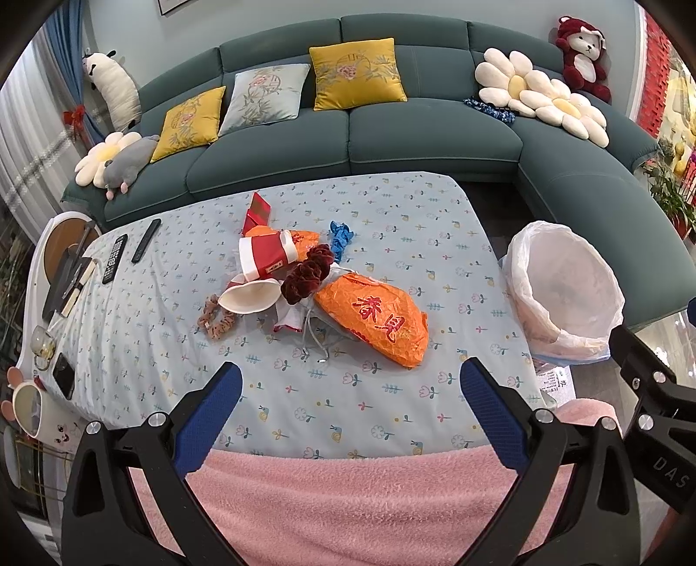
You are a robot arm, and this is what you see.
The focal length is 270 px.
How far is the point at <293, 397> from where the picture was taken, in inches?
The depth is 12.5in.
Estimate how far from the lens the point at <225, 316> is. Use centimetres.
It's about 38.7cm away.
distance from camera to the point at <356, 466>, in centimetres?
24.7cm.
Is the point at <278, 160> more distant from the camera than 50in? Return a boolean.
false
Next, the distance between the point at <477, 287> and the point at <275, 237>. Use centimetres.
It comes to 32.3cm.
